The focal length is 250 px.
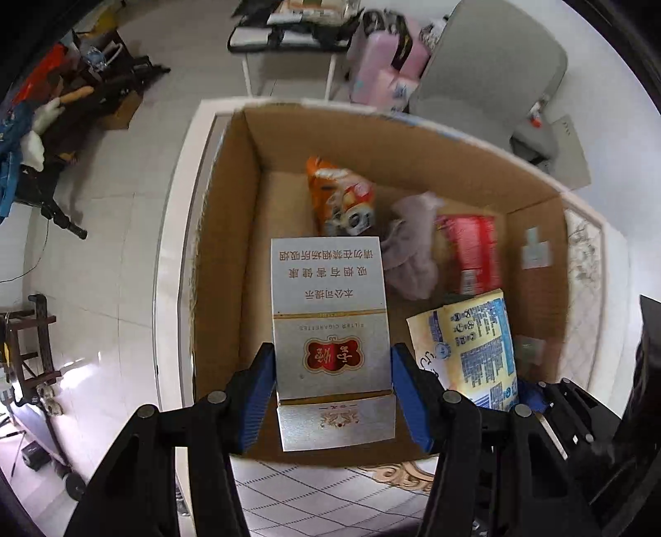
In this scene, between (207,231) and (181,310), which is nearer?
(207,231)

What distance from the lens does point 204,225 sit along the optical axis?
0.459 ft

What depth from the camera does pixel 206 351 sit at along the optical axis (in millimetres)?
154

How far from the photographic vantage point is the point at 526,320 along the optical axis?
0.23 metres

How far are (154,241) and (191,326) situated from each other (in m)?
1.03

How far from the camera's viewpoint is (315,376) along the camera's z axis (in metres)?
0.11

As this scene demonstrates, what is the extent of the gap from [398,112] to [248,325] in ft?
3.04

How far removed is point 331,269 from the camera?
0.399ft

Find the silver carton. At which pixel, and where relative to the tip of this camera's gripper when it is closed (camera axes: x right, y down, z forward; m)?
(331, 329), offset (0.000, -0.012, -0.015)

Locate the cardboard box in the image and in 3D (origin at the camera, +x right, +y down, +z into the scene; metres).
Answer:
[230, 256], at (-0.083, -0.020, 0.193)

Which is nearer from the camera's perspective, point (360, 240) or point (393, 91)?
point (360, 240)

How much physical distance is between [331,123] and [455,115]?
68.9 centimetres

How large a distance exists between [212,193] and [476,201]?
27.9cm

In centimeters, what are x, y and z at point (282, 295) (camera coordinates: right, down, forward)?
(-2.3, 0.6, 11.6)

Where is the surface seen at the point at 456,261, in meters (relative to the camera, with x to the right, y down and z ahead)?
(0.131, -0.021, 0.246)

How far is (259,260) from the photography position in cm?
24.2

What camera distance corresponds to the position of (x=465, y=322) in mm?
126

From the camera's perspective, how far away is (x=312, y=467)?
5.45 inches
